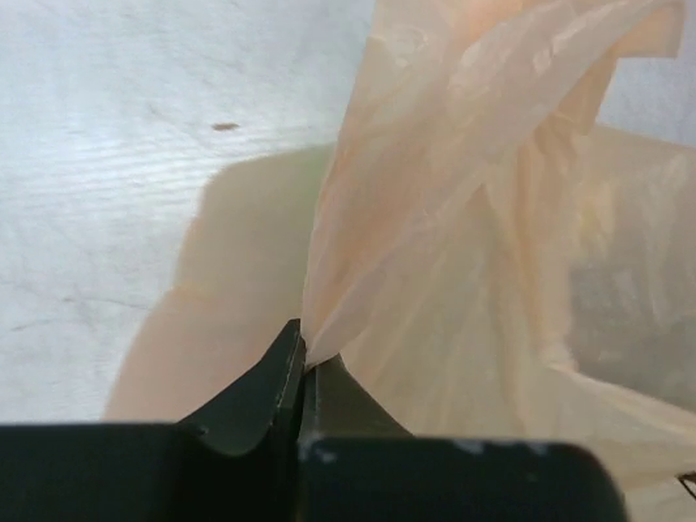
At what distance from the camera does point (210, 347) appear?
1. 46 centimetres
2. 28 centimetres
3. 75 centimetres
4. 122 centimetres
2
Looking at this photo, what's the depth of point (573, 332)?
1. 16 centimetres
2. 9 centimetres
3. 30 centimetres
4. 54 centimetres
3
From this vantage point, how far off is point (24, 106)?
1. 13 centimetres
2. 25 centimetres
3. 18 centimetres
2
Please tell me the depth of point (586, 175) as seen from the camera.
1. 60 centimetres
2. 30 centimetres
2
i need the depth for point (79, 363)
1. 14 centimetres
2. 27 centimetres
2
How much distance lies between point (210, 347) and the bag at pixel (473, 219), point to point?
1. 16 centimetres
2. 32 centimetres
1
Please tell me the depth of the bag at pixel (473, 219) as seen from the camera.
1. 77 centimetres
2. 47 centimetres
3. 28 centimetres
3
dist point (586, 175) to point (79, 363)?
1. 30 centimetres
2. 17 centimetres
1
